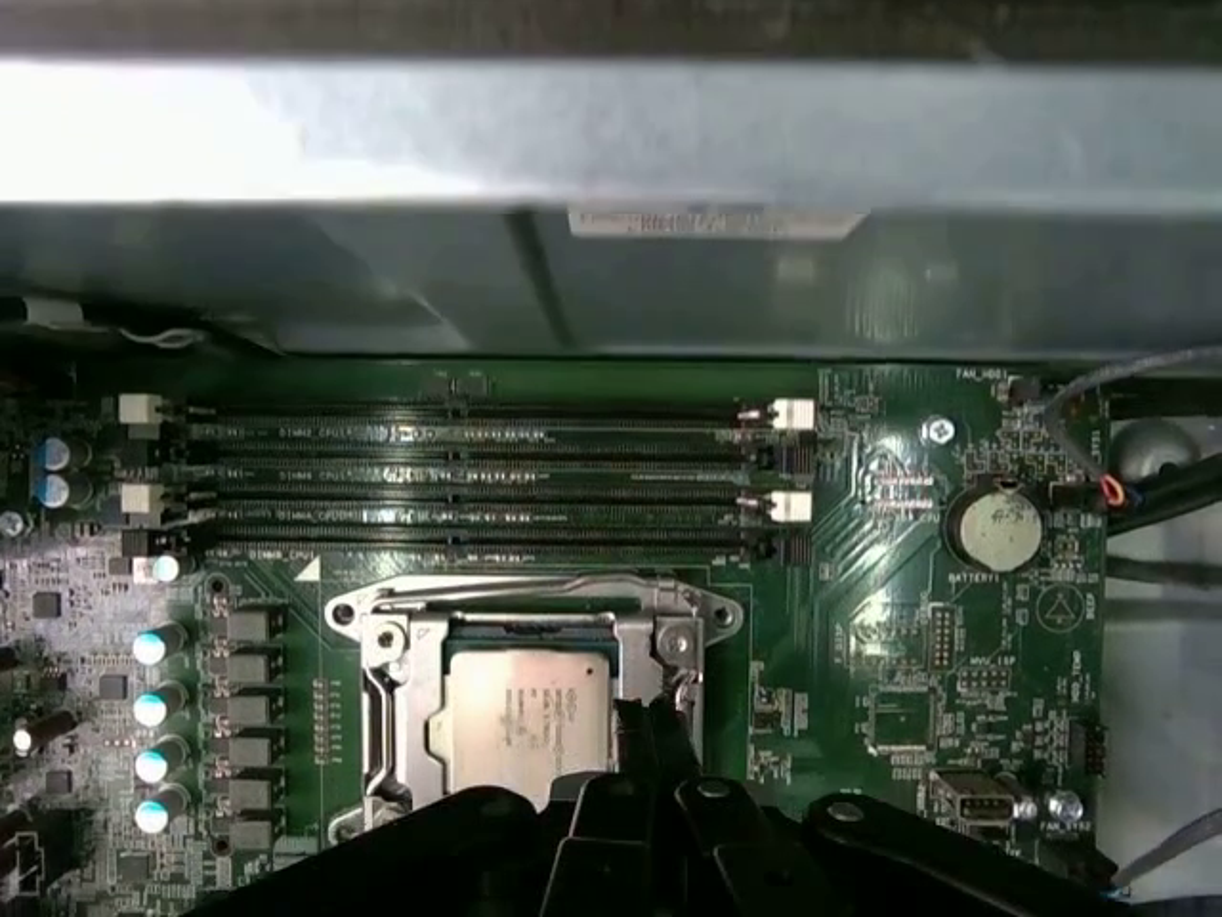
grip width for the coin battery at 997,528 ... 2.3 centimeters
depth of the cpu cover at 390,660 ... 18.3 centimeters
